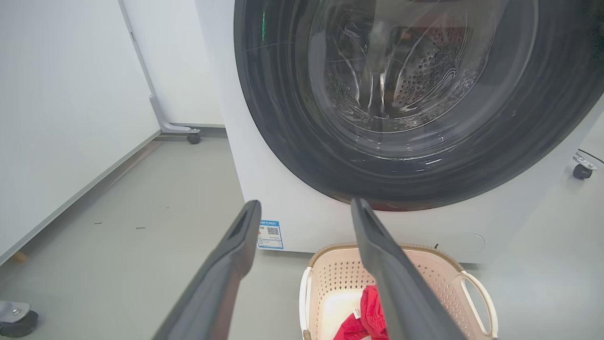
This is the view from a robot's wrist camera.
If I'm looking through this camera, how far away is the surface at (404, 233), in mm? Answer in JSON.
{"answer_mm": 481}

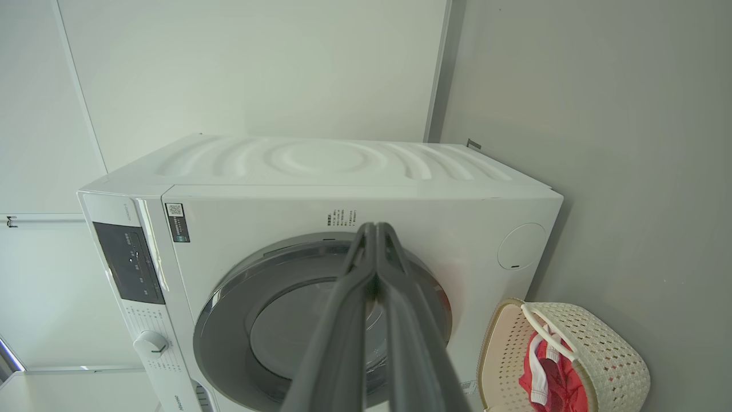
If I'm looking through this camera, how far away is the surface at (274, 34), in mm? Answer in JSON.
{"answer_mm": 675}

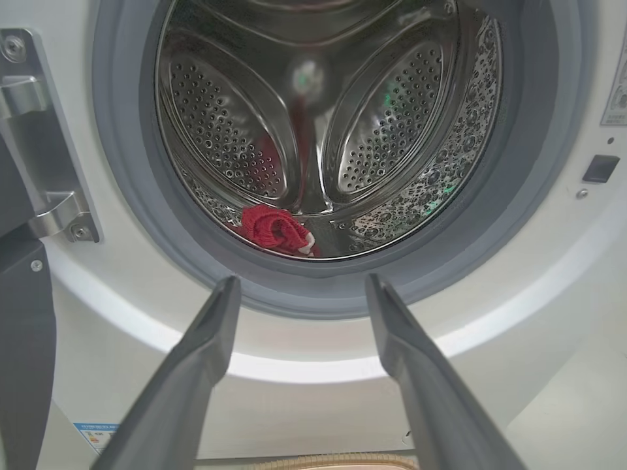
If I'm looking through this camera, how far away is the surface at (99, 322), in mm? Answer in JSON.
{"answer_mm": 251}

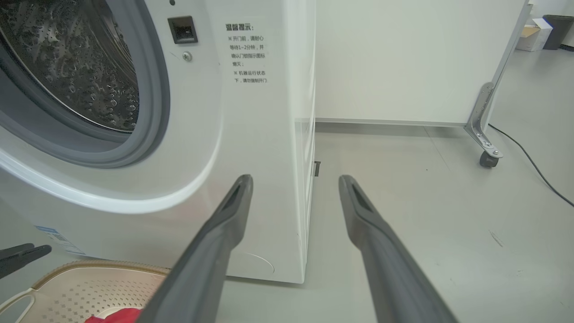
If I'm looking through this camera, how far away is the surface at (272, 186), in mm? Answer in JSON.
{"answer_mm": 256}

